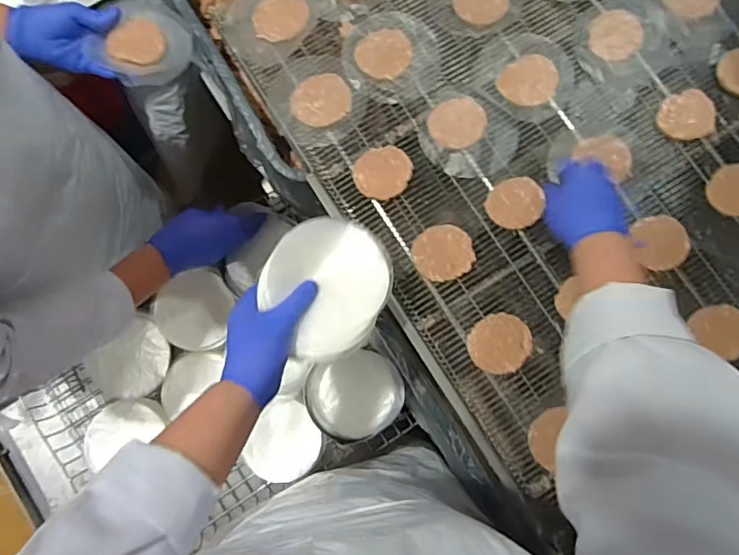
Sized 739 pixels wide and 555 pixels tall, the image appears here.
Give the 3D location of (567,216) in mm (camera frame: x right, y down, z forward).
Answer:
(204, -62, 546)

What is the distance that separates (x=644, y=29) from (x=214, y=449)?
2.310 ft

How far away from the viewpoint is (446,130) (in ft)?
2.15

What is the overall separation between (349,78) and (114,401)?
24.20 inches

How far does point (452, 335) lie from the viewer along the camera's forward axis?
0.62m

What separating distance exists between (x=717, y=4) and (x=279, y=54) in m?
0.56

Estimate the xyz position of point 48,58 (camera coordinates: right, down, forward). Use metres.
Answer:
(-0.435, -0.296, 0.718)

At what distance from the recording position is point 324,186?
25.79 inches

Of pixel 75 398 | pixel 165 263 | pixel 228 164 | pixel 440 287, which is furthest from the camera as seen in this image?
pixel 228 164

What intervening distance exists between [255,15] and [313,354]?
1.493 ft

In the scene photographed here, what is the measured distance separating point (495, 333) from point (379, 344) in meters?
0.22

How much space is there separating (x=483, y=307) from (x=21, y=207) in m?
0.51

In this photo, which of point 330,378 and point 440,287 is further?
point 330,378

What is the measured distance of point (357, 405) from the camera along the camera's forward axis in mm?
794

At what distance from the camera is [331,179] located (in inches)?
25.85

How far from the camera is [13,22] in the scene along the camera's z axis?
69.1 cm

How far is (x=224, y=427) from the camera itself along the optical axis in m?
0.44

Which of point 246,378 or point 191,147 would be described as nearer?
point 246,378

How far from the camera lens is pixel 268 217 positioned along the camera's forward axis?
834mm

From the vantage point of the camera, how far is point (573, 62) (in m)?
0.67

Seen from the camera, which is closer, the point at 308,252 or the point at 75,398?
the point at 308,252

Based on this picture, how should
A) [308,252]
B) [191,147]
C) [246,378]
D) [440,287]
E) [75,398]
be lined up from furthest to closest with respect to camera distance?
[191,147] > [75,398] > [440,287] > [308,252] > [246,378]

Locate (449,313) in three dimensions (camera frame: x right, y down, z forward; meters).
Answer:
(0.094, 0.043, 0.622)
